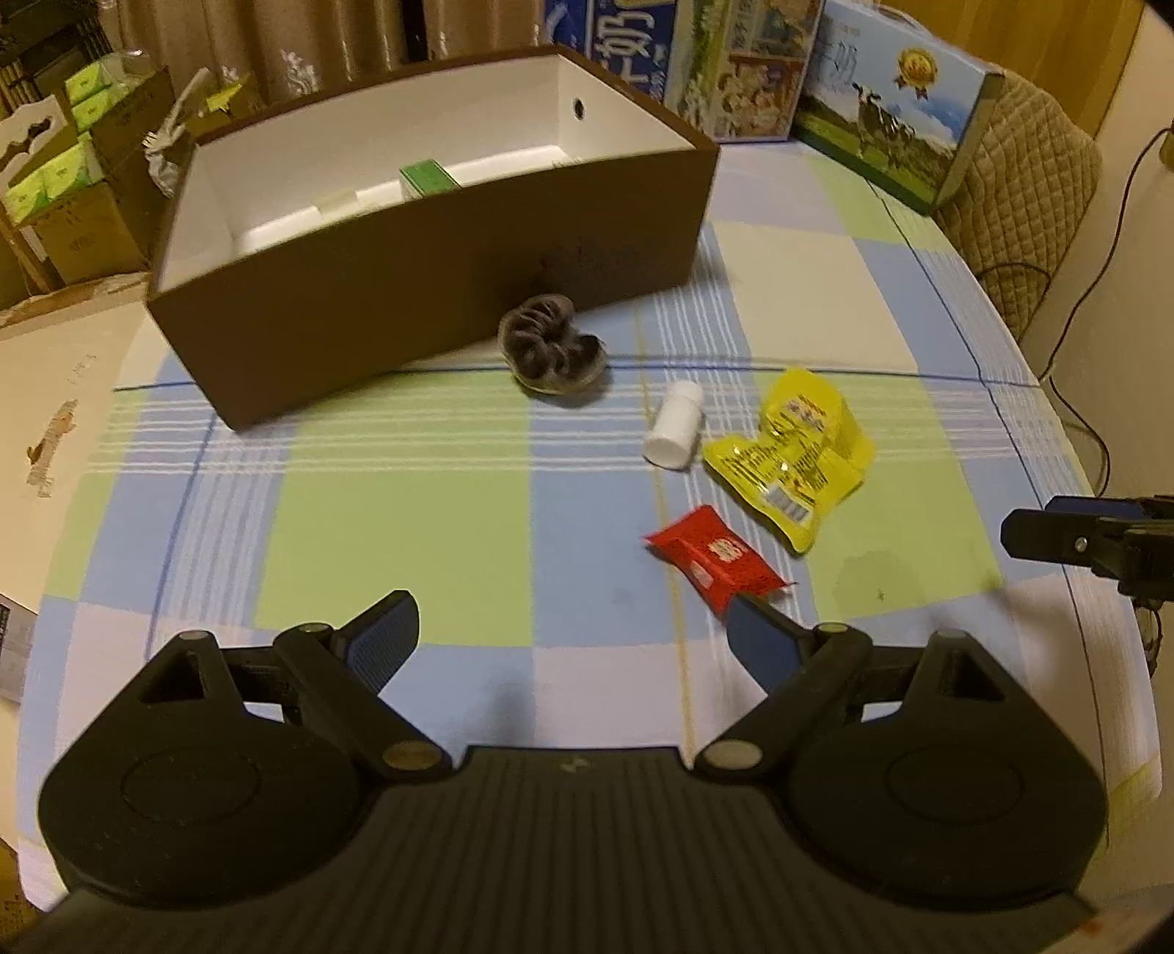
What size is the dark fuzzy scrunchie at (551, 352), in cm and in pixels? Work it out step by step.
Real size ≈ 6.4 cm
Edges: (520, 303), (580, 393)
Size in the image = √((580 − 520)² + (393 − 303)²) = 108 px
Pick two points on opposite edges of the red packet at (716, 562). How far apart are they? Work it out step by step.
Real size ≈ 3.3 cm
Edges: (693, 586), (741, 538)
Size in the image = √((741 − 693)² + (586 − 538)²) = 68 px
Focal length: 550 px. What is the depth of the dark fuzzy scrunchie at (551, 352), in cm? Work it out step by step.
Distance from the camera = focal length × real size / size in the image = 550 × 6.4 / 108 = 32.6 cm
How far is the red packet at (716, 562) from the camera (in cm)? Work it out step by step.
Distance from the camera = focal length × real size / size in the image = 550 × 3.3 / 68 = 26.7 cm
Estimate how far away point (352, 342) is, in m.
0.299
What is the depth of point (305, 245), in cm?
23.1
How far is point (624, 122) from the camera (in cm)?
36.8
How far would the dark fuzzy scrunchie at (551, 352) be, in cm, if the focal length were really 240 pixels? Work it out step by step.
Distance from the camera = focal length × real size / size in the image = 240 × 6.4 / 108 = 14.2 cm
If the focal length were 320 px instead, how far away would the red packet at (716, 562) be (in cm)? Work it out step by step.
Distance from the camera = focal length × real size / size in the image = 320 × 3.3 / 68 = 15.5 cm
